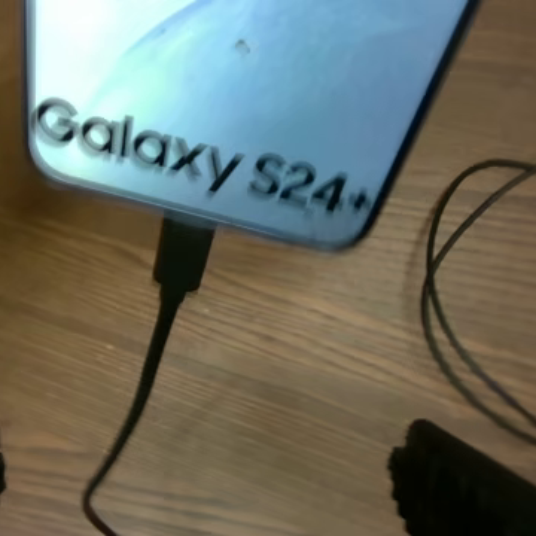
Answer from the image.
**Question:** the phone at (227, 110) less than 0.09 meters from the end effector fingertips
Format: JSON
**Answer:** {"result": true}

